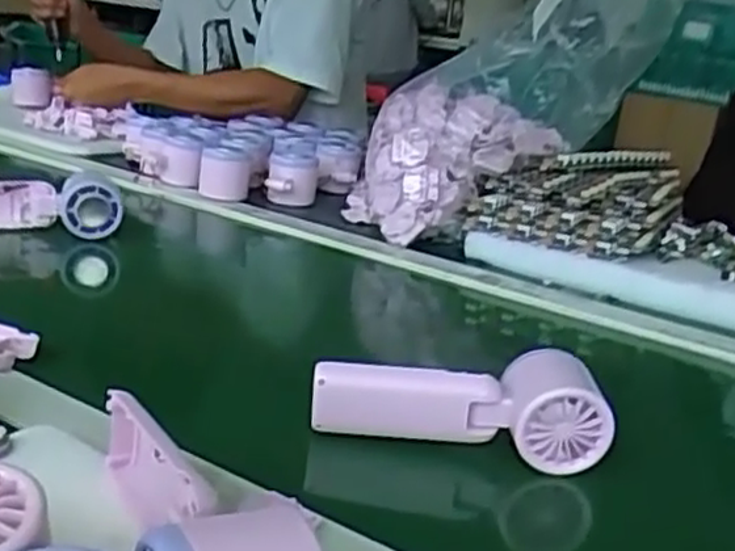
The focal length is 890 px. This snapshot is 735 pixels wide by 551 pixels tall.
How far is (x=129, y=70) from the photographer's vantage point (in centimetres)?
129.4

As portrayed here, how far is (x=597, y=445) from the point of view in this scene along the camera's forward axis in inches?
19.45

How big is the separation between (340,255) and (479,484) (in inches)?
15.16

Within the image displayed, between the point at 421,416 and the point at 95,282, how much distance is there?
426mm

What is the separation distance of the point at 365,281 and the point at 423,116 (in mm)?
171

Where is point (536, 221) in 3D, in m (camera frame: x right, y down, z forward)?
(0.157, -0.051, 0.837)

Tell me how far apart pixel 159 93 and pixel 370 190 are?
21.18 inches

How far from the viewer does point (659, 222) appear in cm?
84.9

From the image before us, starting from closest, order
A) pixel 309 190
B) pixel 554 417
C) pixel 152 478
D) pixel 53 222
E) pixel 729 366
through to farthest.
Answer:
pixel 152 478 < pixel 554 417 < pixel 729 366 < pixel 53 222 < pixel 309 190

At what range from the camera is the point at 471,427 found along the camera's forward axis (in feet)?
1.654

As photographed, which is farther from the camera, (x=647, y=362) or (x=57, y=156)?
(x=57, y=156)

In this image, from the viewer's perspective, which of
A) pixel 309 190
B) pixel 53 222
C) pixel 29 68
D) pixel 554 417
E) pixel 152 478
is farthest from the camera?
pixel 29 68

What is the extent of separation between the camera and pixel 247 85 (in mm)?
1264

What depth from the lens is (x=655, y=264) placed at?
81.3cm

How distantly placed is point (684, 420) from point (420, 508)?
1.467ft

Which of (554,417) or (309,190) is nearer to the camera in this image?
(554,417)

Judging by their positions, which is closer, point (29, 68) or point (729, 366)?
point (729, 366)

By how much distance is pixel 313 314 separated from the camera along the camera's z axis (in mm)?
1025

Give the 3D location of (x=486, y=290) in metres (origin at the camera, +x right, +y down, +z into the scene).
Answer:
(0.107, 0.014, 0.806)

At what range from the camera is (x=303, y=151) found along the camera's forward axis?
1.006 metres

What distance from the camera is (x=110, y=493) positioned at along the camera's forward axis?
41.8 centimetres

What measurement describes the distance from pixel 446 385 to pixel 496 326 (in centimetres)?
38.1

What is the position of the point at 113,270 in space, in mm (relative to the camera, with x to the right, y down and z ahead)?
(-230, -4, 797)
